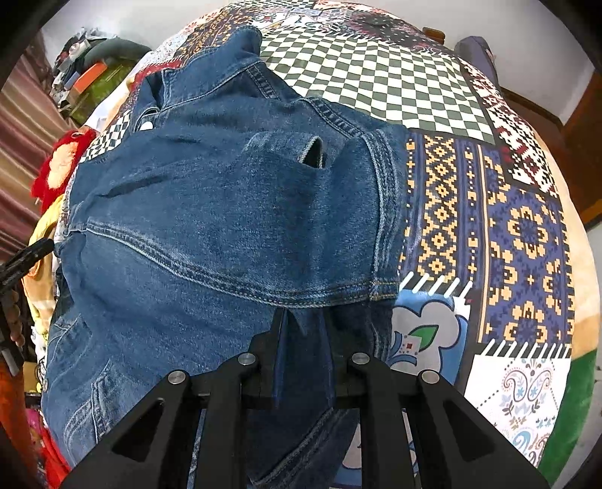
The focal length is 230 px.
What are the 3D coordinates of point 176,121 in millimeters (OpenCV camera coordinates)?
(-118, -122, 165)

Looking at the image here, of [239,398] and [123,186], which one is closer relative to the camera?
[239,398]

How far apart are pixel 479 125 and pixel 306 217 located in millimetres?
191

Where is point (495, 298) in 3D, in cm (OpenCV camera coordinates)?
(12.0, 2.8, 10.7)

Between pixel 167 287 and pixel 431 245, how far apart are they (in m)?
0.172

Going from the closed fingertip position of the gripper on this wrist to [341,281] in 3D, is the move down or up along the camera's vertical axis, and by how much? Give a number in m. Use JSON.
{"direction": "up", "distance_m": 0.022}

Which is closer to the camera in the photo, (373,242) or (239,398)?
(239,398)

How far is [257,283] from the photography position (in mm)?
119

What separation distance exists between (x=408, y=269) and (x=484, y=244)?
0.059 metres

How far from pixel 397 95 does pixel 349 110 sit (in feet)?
0.257

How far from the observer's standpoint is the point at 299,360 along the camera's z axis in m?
0.107

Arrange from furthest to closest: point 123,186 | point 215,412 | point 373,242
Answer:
point 123,186 → point 373,242 → point 215,412

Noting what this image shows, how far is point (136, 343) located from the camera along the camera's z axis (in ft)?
0.414

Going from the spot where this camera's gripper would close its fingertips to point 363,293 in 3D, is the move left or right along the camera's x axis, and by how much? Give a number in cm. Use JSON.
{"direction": "right", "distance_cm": 2.9}

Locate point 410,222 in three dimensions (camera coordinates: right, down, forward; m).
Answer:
(0.070, -0.021, 0.140)

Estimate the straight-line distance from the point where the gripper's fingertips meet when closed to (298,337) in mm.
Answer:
20

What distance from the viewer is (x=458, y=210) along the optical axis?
5.22 inches

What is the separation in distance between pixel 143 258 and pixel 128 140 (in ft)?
0.503

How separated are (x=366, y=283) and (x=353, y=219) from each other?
0.110 feet

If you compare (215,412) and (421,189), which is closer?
(215,412)

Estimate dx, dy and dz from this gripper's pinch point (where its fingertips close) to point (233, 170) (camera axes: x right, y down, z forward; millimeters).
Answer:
(-45, -89, 6)

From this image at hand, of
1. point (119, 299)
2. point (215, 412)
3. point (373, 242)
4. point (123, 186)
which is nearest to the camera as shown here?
point (215, 412)

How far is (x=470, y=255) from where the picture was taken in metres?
0.121

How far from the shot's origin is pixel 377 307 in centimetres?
11.5

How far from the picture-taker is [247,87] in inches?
6.16

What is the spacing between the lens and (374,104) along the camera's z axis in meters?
0.176

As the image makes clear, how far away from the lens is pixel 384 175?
11.4cm
